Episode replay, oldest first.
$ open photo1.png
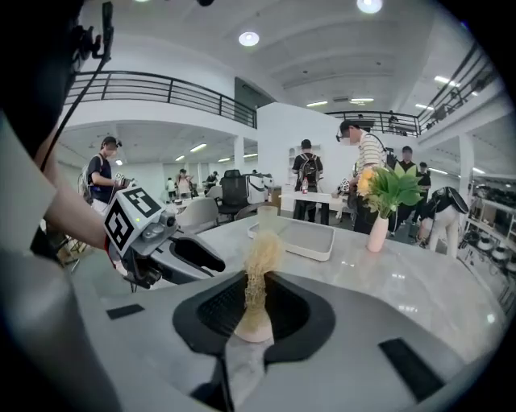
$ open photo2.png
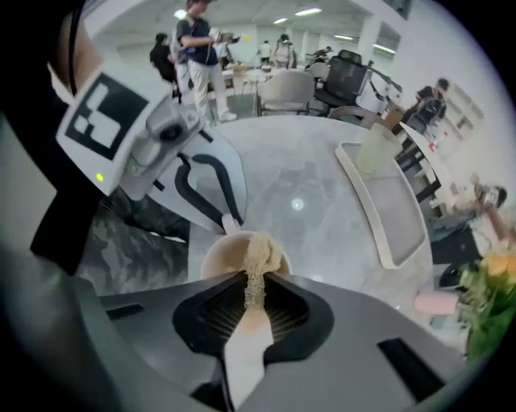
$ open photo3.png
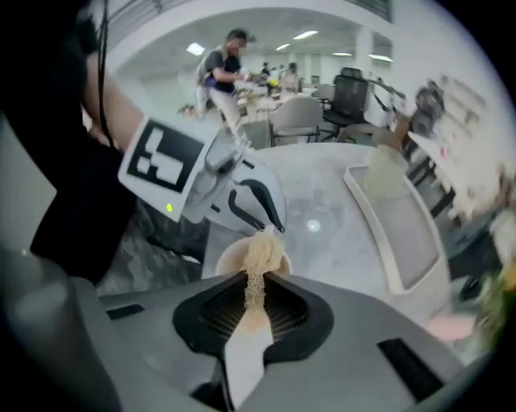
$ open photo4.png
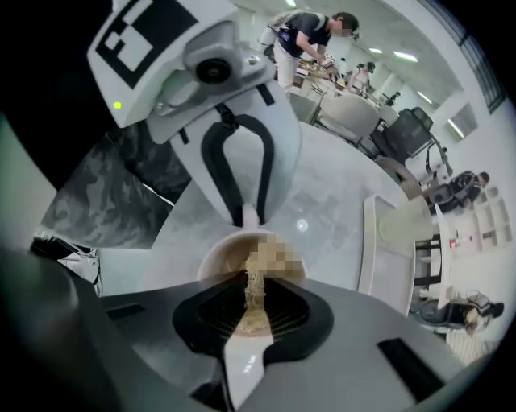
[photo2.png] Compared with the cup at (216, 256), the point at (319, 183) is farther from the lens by 13 centimeters.
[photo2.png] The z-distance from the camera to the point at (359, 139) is 31 centimeters.
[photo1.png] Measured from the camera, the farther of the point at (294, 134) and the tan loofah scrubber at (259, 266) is the point at (294, 134).
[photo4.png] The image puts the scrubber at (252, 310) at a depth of 9 centimeters.
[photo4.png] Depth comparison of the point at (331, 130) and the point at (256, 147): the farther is the point at (331, 130).
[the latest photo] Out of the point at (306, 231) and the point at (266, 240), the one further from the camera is the point at (306, 231).
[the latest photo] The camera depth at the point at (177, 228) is 17 centimeters.
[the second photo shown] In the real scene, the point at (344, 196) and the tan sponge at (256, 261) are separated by 23 centimeters, point to point.
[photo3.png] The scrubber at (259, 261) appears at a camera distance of 11 centimeters.
